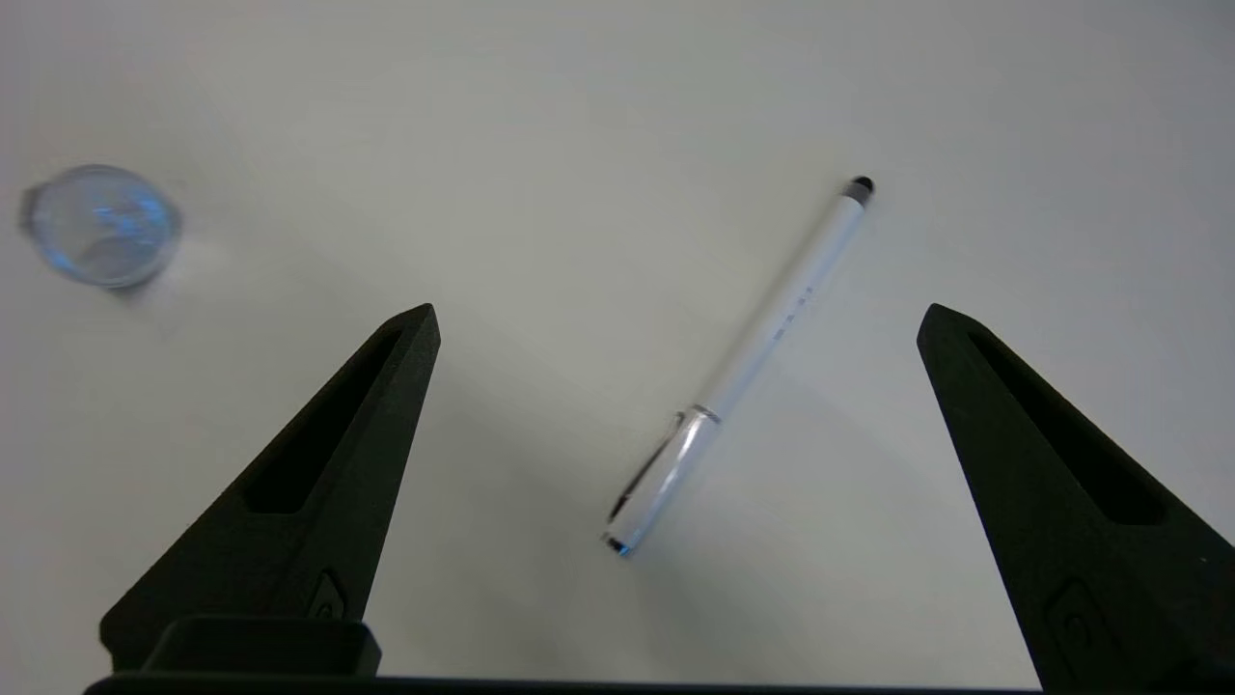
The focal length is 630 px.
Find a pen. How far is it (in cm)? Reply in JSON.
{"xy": [742, 372], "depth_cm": 20.6}
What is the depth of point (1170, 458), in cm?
19.8
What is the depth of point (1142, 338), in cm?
20.9
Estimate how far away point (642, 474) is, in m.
0.197
